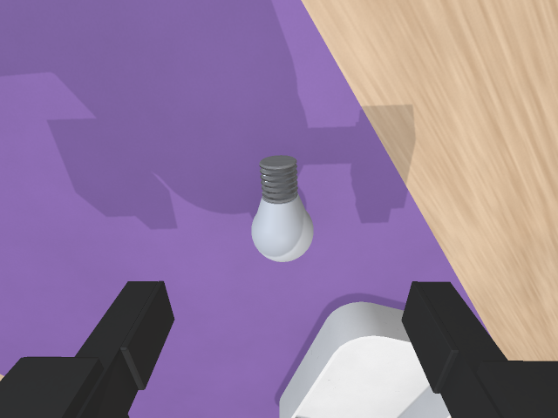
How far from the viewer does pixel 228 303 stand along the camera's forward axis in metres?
0.183

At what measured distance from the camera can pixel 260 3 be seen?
107 millimetres

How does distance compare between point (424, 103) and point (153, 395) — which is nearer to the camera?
point (424, 103)

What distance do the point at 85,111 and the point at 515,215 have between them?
22.8 cm

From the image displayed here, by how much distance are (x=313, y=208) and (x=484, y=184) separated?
91 mm

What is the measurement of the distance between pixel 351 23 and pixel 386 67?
0.077 ft

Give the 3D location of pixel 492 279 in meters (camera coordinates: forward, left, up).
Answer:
(0.179, -0.137, -0.045)

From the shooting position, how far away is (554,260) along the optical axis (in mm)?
172

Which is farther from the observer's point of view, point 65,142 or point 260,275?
point 260,275

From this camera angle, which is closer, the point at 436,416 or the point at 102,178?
the point at 102,178

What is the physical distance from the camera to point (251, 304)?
18.4 centimetres

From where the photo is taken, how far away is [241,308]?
185mm

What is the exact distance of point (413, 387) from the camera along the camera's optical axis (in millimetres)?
225

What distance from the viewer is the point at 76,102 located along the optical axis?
12.3 centimetres

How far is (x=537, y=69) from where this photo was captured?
0.398 feet

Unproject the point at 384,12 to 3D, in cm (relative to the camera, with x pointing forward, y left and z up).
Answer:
(11.1, -4.2, 7.9)

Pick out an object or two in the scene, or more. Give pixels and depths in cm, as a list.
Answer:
- tray (361, 370): 21.4 cm
- bulb (281, 212): 12.2 cm

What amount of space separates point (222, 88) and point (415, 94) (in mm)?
86
